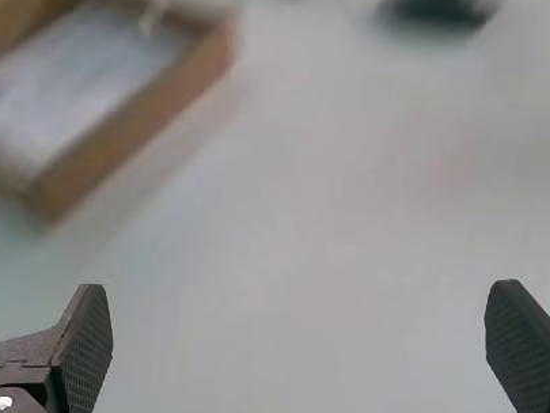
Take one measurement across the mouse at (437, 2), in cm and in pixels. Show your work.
Physical size ≈ 11.7 cm
Edges: (380, 2), (493, 2)
Size in pixels = 493 - 380 = 113 px
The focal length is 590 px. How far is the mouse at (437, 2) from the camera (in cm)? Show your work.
Depth = focal length · physical size / size in pixels = 590 · 11.7 / 113 = 61.1 cm
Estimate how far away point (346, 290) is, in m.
0.374
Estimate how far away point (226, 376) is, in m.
0.335
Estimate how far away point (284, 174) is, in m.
0.429
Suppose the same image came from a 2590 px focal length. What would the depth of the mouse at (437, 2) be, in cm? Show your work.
Depth = focal length · physical size / size in pixels = 2590 · 11.7 / 113 = 268.2 cm
